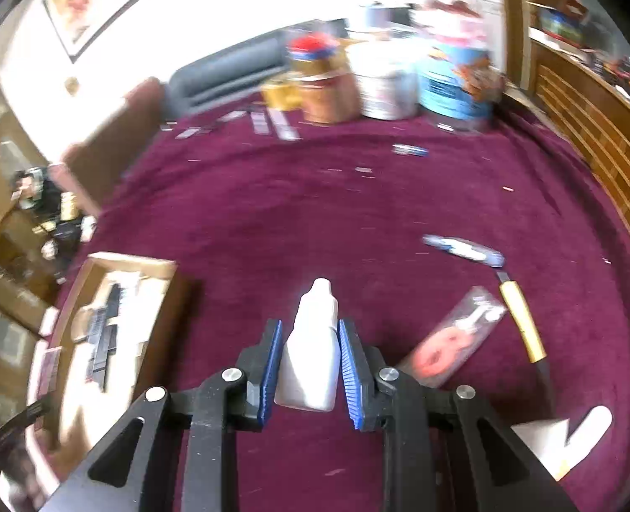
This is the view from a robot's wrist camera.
(1) Which is closer to where the photo was taken from, pixel (194, 109) or pixel (327, 374)? Tell me briefly.
Solution: Pixel (327, 374).
(2) camera to pixel (162, 129) distance pls
Tell me briefly.
Solution: 130.0 cm, roughly.
(3) Is the distance from the camera to pixel (430, 295) greater than the distance to pixel (456, 96)?
Solution: no
(4) Estimate how far from the lens pixel (302, 196) is. Tell me briefly.
Solution: 26.9 cm.
(5) Report the depth value at pixel (385, 50). Tell me briefly.
Solution: Around 25.4 cm.
(6) Determine the distance from pixel (456, 96) to pixel (327, 374). Tell me briefly.
Solution: Best guess: 32.8 cm.
(7) what is distance between pixel (302, 196) and pixel (162, 129)
Answer in a sentence.
Solution: I get 159.6 cm.
